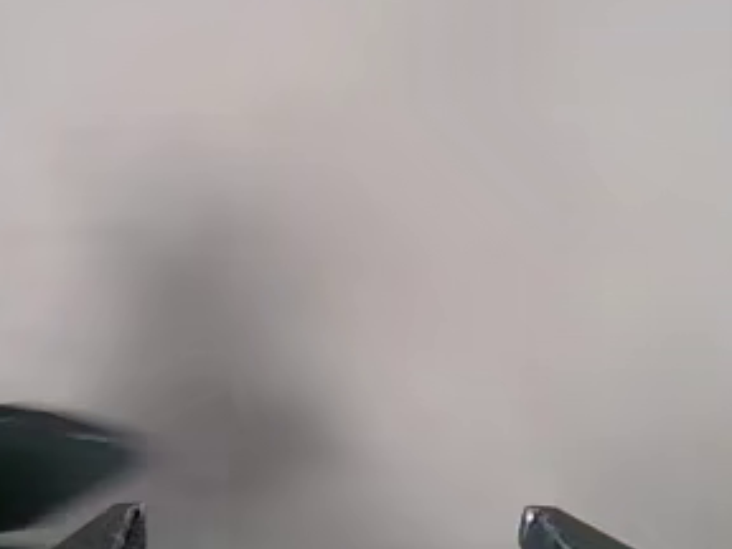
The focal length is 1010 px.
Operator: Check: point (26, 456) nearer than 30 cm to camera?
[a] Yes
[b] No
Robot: a
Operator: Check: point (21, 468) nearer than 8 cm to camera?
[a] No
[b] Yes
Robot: a
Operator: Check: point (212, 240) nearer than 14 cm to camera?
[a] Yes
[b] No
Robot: b
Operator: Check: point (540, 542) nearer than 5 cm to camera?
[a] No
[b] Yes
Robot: a
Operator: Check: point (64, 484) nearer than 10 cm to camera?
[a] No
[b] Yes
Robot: a
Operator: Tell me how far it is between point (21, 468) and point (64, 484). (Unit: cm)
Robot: 0.9 cm.
